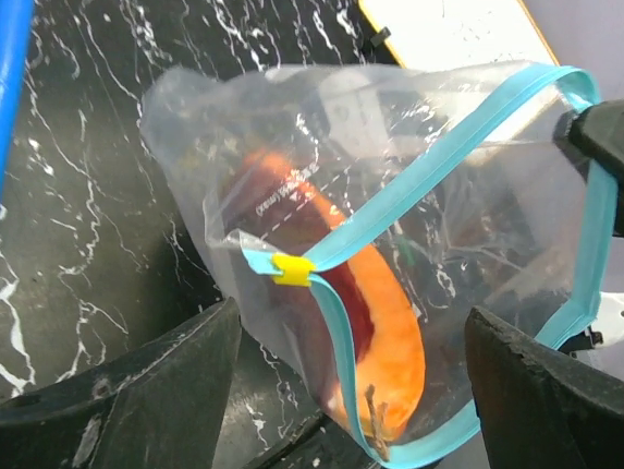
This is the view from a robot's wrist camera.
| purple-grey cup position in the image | no purple-grey cup in view |
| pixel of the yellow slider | (x=292, y=268) |
